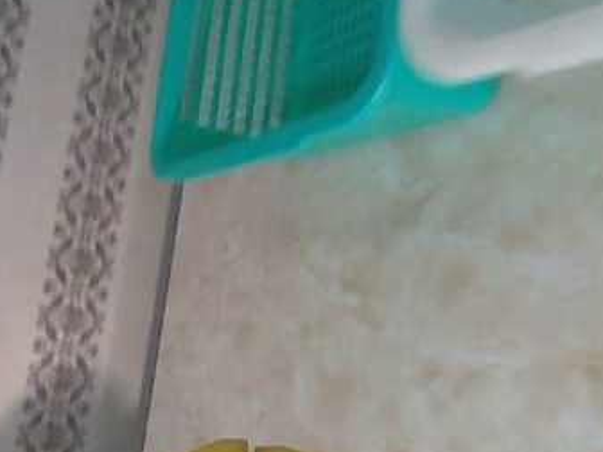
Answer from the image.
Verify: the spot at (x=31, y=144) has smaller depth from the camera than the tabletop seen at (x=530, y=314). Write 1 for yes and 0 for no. 0
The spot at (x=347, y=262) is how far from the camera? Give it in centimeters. Approximately 46.8 cm.
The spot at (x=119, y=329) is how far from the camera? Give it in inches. Looks like 29.4 in.
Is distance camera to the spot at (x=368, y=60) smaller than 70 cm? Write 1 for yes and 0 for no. 1
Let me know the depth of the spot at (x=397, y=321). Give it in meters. Maybe 0.420 m.
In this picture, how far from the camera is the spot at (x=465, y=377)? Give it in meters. The spot at (x=465, y=377) sits about 0.371 m away.
